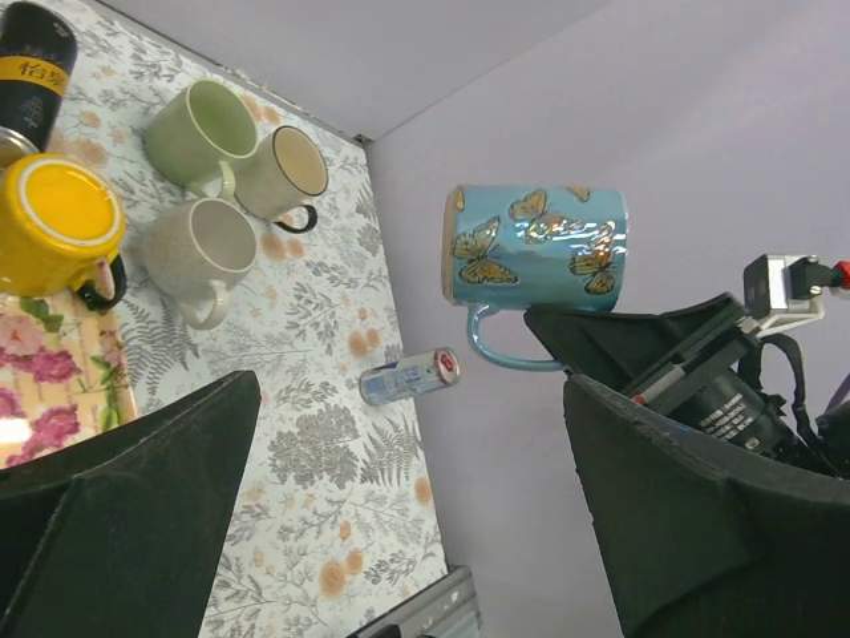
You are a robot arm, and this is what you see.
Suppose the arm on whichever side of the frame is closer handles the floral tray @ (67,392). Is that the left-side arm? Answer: yes
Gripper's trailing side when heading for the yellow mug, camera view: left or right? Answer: right
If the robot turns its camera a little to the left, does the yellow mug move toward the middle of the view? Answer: yes
